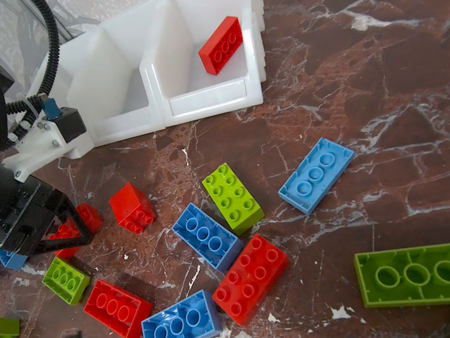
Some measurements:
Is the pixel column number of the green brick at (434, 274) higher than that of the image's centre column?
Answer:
yes
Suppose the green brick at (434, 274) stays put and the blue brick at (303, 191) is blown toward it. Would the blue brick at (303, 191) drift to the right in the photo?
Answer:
yes
